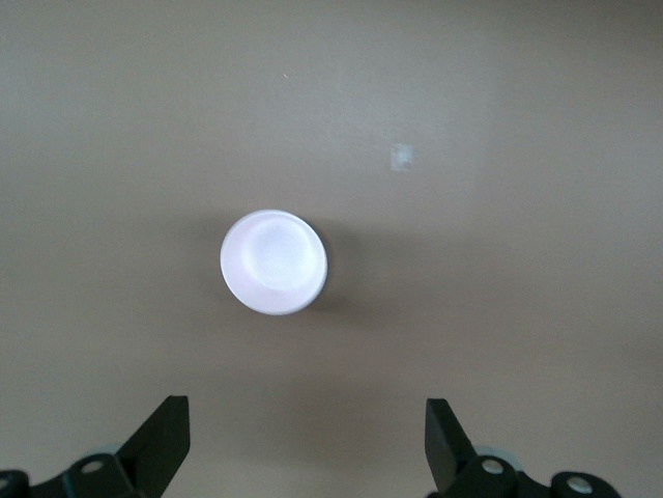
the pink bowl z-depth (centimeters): 50
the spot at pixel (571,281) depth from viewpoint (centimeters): 50
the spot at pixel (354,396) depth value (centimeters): 54
